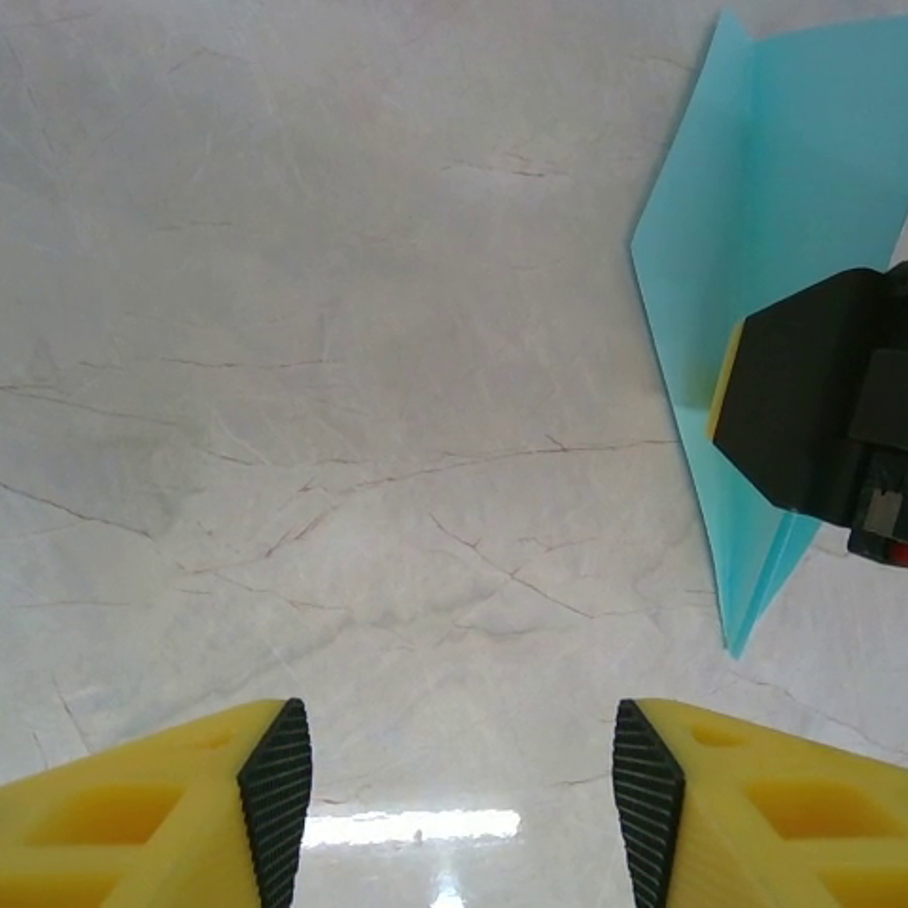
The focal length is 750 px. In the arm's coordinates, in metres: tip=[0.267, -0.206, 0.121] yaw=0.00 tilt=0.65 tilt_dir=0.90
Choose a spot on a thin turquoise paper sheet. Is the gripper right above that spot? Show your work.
Thin turquoise paper sheet: at (799, 152)
Going straight down, the gripper lands at: (282, 611)
Gap right in the picture: about 0.154 m
Gap up in the picture: about 0.134 m
Picture right, in the arm's axes = (cos(yaw), sin(yaw)) = (cos(0.00), sin(0.00)) = (1.000, 0.000)
Picture up, in the arm's axes = (-sin(yaw), cos(yaw)) = (0.000, 1.000)
Move = gap right * picture right + gap up * picture up = 0.154 * (1.000, 0.000) + 0.134 * (0.000, 1.000) = (0.154, 0.134) m
New position = tip + move = (0.267, -0.206) + (0.154, 0.134) = (0.421, -0.072) m
Length of the move = sqrt(0.154^2 + 0.134^2) = 0.204 m
Lined up (within 0.02 m)? 0.204 >= 0.02, so no
